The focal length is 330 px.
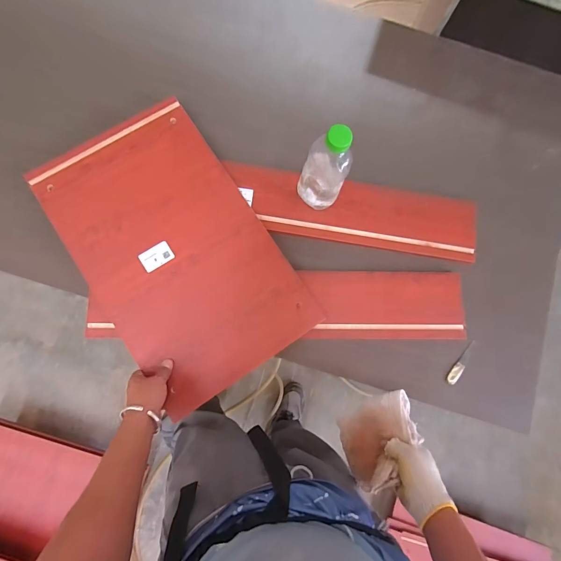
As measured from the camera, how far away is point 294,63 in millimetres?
722

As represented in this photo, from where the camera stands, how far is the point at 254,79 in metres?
0.69

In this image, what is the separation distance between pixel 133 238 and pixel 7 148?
3.260 feet

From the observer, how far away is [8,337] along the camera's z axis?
4.102 feet

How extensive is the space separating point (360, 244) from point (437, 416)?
914 millimetres

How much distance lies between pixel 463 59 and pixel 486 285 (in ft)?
1.75

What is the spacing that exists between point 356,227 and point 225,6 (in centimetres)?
69.2

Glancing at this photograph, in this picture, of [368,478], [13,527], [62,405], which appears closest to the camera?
[368,478]

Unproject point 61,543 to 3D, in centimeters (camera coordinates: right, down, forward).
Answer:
(-23.2, 27.8, 35.4)

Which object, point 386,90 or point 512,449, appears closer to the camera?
point 386,90

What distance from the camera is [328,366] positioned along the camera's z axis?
2.147 ft

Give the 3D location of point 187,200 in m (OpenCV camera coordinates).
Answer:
(-0.189, -0.161, 0.675)

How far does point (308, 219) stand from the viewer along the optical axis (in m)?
0.70

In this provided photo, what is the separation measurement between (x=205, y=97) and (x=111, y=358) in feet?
3.21

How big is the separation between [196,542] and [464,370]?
1.877 feet

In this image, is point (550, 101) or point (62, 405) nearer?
point (550, 101)

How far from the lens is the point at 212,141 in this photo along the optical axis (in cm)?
70.2

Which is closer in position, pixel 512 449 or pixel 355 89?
pixel 355 89

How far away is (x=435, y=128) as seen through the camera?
2.574 feet

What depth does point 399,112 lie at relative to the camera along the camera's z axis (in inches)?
30.87

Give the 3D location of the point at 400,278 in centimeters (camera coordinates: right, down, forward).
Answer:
(25.1, -0.4, 69.6)

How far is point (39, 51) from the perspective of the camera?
125.8cm

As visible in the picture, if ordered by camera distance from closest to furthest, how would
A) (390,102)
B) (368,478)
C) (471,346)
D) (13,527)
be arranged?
1. (368,478)
2. (471,346)
3. (390,102)
4. (13,527)
